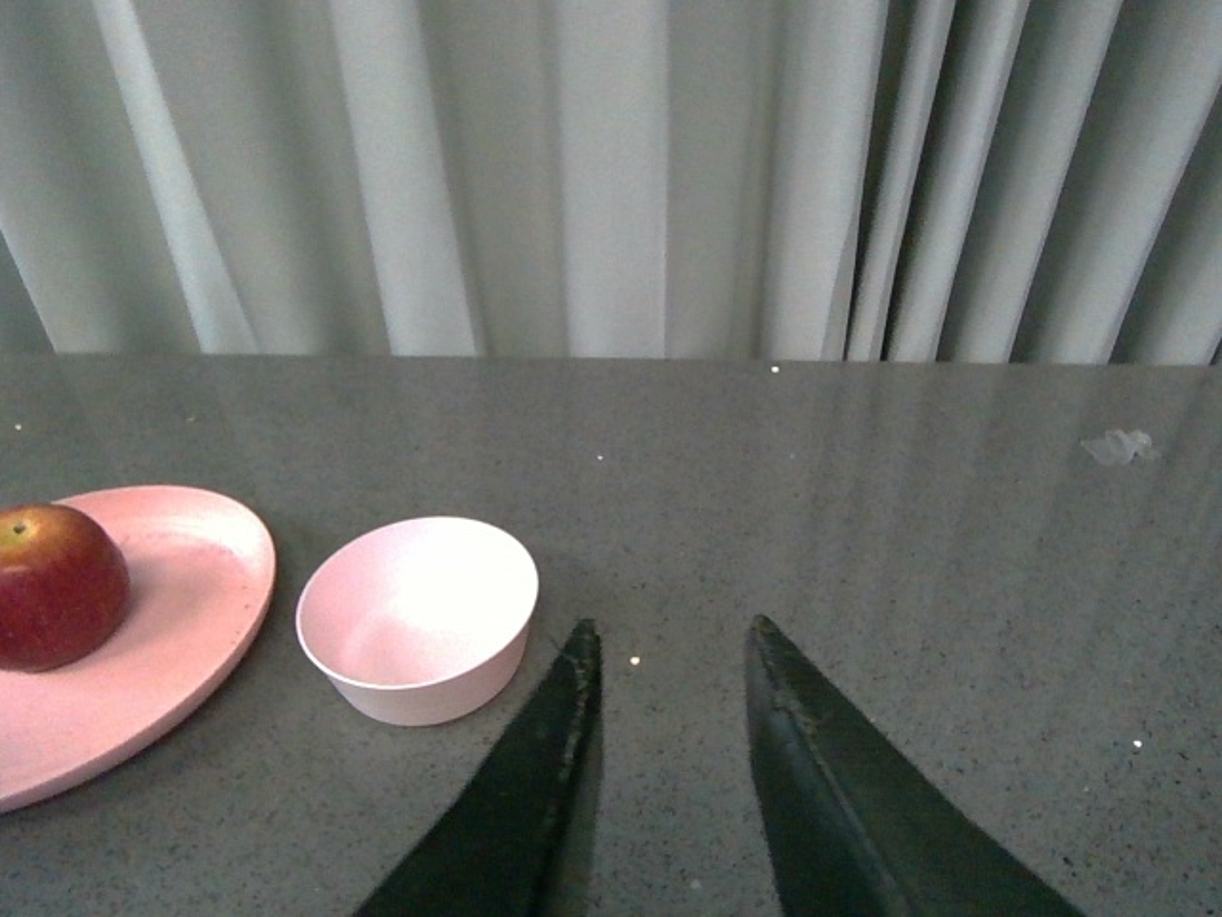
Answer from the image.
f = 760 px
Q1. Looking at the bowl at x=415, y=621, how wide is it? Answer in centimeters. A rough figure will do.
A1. 12 cm

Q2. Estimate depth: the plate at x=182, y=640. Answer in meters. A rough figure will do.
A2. 0.41 m

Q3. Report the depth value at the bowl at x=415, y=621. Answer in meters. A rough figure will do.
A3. 0.43 m

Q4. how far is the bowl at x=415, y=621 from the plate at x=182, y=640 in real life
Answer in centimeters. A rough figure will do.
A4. 13 cm

